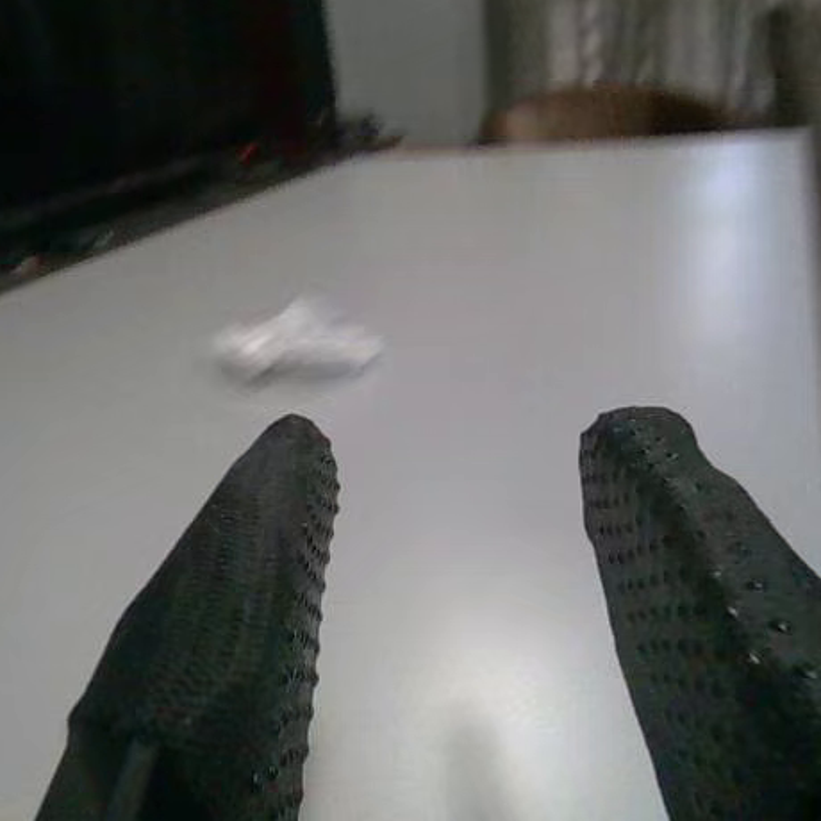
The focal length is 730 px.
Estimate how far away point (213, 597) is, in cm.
6.4
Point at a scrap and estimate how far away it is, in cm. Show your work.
Location: (297, 341)
Opposite edges: (211, 347), (374, 334)
Size in pixels = sqrt((374 - 211)^2 + (347 - 334)^2) = 164 px
Real size ≈ 10.3 cm
Distance = focal length * real size / size in pixels = 730 * 10.3 / 164 = 45.8 cm
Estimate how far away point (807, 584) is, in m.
0.063
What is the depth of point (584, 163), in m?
0.897
